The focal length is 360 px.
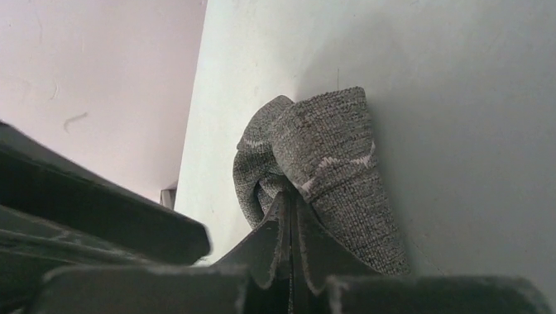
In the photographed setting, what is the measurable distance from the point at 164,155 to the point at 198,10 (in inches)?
8.35

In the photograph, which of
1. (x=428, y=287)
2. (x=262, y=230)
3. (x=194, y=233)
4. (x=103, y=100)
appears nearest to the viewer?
(x=428, y=287)

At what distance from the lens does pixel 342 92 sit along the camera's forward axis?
11.7 centimetres

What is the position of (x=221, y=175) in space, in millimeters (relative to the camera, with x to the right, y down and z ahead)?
(-44, 15, 282)

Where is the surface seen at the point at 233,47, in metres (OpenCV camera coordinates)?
(-0.032, -0.079, 0.258)

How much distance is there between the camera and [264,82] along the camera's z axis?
208mm

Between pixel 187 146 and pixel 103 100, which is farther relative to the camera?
pixel 103 100

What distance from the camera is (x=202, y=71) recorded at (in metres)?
0.343

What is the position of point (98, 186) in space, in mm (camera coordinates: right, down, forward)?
(-55, 9, 111)

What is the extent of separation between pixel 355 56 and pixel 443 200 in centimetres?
6.3

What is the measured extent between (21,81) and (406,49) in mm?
425

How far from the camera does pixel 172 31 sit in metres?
0.402

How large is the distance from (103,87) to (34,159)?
35.1 centimetres

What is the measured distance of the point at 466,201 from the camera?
8.9 centimetres

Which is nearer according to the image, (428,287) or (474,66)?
(428,287)

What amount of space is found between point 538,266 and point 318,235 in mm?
50

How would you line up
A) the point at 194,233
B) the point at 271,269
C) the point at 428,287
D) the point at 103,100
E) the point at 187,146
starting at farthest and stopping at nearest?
the point at 103,100
the point at 187,146
the point at 194,233
the point at 271,269
the point at 428,287

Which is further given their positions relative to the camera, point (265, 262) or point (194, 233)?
point (194, 233)

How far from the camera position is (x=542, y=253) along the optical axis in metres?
0.073

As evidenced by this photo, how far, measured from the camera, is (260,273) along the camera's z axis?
70 millimetres

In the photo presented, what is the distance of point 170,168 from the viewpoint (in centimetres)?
53.0

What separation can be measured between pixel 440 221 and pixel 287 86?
108 millimetres

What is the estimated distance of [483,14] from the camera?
0.278ft
